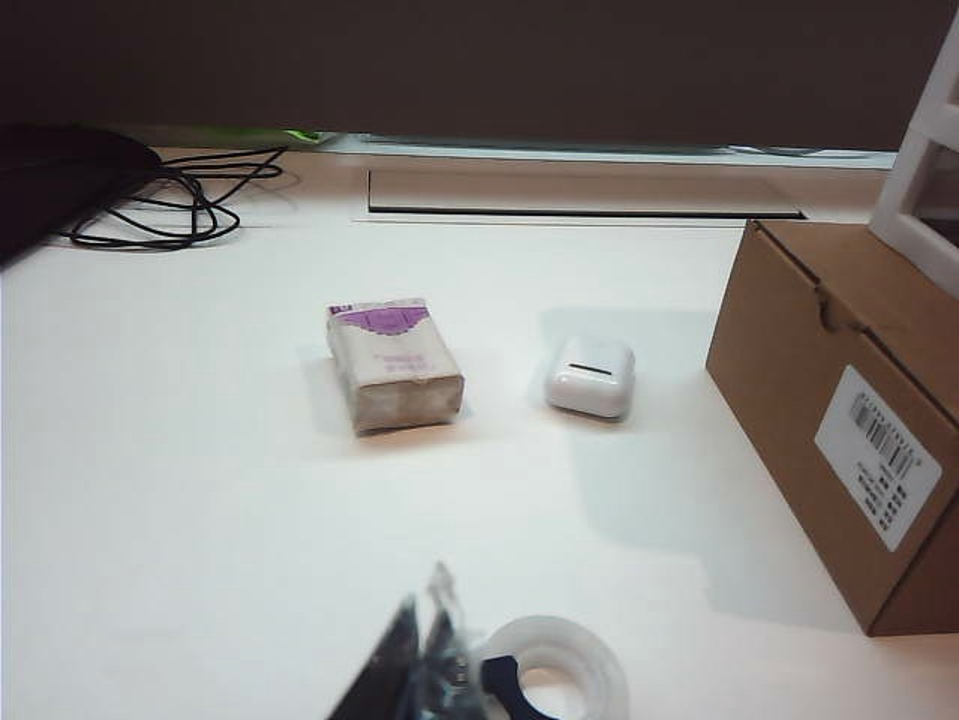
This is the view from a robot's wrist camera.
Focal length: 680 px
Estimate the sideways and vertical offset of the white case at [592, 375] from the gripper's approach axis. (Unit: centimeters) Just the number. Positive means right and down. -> (5.6, 8.8)
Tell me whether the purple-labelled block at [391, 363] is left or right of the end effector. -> left
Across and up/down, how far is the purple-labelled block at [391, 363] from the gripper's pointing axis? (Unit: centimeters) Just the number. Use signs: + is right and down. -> (-4.0, 7.5)
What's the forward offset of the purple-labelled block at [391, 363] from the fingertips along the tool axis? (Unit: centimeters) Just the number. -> 21.2
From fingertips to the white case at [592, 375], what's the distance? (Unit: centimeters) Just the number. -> 24.7
